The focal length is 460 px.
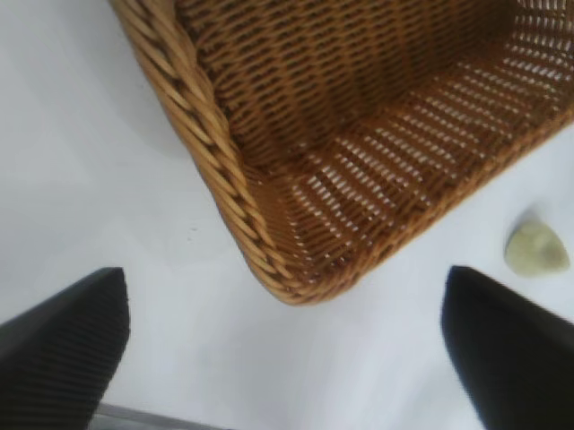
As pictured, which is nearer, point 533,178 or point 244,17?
point 244,17

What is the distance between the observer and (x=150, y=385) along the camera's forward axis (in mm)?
314

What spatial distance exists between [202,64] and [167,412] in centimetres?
24.2

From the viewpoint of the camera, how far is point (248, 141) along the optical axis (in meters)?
0.265

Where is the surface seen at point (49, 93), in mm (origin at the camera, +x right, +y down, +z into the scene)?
(-117, -53, 225)

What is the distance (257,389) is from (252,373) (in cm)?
1.9

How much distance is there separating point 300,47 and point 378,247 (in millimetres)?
119

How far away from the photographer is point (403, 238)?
0.241 m

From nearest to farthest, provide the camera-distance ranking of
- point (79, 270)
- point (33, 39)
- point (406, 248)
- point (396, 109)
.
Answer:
point (33, 39) < point (79, 270) < point (396, 109) < point (406, 248)

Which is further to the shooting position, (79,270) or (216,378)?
(216,378)

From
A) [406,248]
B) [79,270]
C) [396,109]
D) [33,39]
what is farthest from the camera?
[406,248]

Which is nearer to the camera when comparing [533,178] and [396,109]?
[396,109]

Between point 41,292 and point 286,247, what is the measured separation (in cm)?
14.1

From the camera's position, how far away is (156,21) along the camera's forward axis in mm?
146

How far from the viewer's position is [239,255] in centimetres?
31.1

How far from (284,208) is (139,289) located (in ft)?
0.345

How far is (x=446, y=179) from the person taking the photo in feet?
0.835

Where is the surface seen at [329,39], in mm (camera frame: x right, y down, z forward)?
(22, -95, 269)

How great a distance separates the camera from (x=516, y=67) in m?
0.311

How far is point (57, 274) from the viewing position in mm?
256

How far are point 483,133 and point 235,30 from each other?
154mm

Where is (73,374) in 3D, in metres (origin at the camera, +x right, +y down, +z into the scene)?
(-0.045, 0.035, 0.096)

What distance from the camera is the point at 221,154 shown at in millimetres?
172
